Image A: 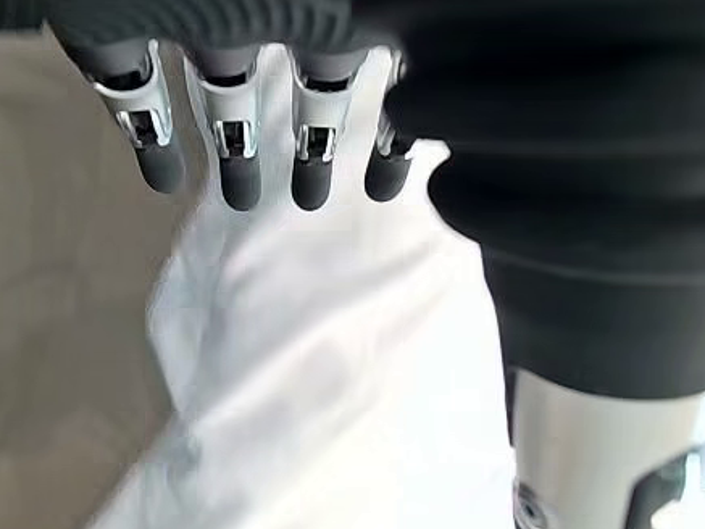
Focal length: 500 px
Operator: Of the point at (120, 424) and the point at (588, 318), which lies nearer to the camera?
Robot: the point at (588, 318)
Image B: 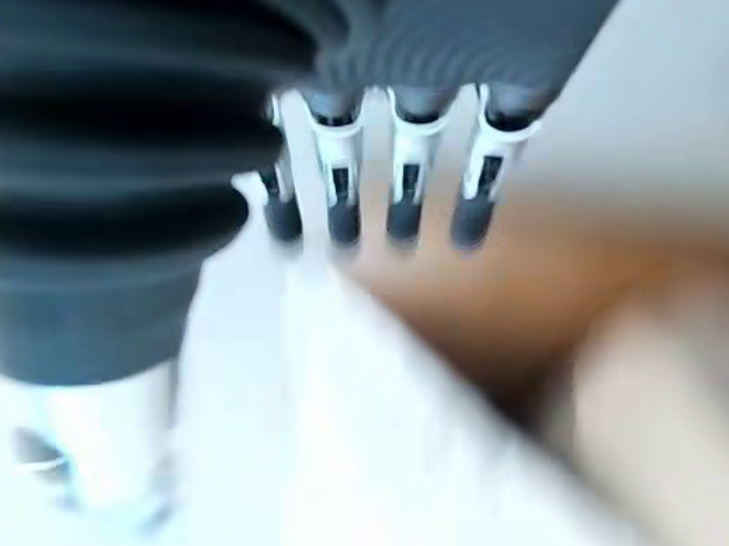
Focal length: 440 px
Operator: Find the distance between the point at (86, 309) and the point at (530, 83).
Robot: 9.6 centimeters
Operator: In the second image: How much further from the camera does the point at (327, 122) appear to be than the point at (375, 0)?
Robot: 5.9 centimeters
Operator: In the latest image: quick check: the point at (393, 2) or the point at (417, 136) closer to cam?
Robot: the point at (393, 2)
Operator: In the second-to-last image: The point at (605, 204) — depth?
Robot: 5.9 centimeters
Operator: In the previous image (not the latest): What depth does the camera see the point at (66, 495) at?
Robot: 34.8 centimeters
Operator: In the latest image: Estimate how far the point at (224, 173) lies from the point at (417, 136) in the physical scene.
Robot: 9.2 centimeters
